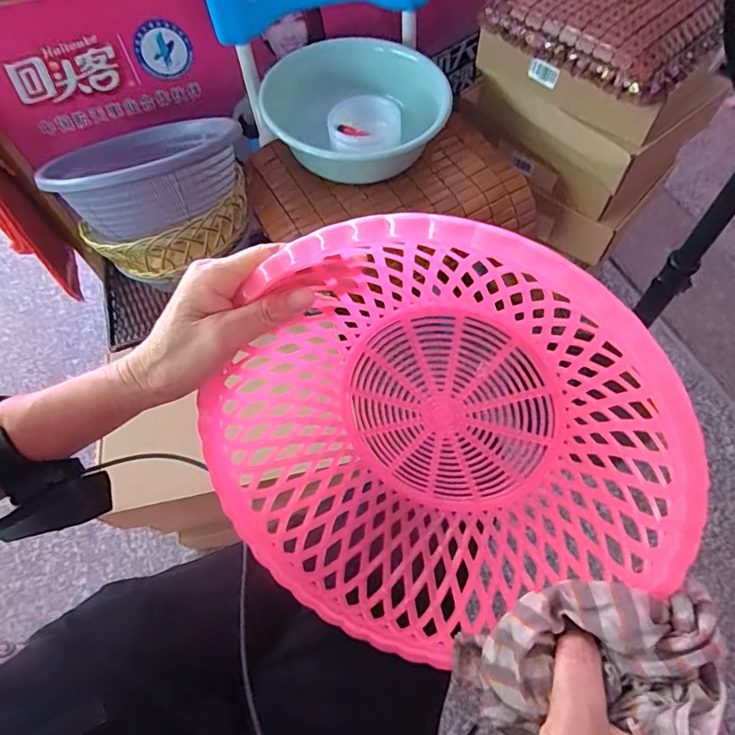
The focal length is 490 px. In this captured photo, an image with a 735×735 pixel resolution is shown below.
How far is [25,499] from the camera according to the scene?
1.059 ft

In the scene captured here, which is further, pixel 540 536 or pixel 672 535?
pixel 540 536

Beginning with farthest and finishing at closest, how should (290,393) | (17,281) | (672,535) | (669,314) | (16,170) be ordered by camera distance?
(17,281)
(669,314)
(16,170)
(290,393)
(672,535)

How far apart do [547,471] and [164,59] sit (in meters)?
0.843

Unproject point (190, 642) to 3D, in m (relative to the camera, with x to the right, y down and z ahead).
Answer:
(-0.130, 0.202, 0.364)

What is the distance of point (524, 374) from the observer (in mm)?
340

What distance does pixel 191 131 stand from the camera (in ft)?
2.637

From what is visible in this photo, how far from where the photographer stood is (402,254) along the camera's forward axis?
29.1cm

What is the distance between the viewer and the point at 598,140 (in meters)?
0.722

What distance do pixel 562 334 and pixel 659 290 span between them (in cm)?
49.7

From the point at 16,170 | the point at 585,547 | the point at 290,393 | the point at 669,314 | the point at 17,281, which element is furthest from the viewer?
the point at 17,281

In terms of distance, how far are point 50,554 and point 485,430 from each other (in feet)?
2.907

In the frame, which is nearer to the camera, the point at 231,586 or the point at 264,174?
the point at 231,586

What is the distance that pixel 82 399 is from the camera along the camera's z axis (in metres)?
0.302

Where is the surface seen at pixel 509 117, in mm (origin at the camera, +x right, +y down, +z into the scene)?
(243, -424, 820)

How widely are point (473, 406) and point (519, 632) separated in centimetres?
15.2

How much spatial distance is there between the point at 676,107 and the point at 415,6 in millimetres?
440

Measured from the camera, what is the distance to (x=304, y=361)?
0.377m

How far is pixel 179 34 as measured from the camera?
0.764 metres

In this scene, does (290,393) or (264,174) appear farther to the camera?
(264,174)

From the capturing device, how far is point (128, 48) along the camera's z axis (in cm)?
75.8

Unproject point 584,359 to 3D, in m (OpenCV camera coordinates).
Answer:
(0.136, -0.005, 0.301)

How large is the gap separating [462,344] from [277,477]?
0.180 metres
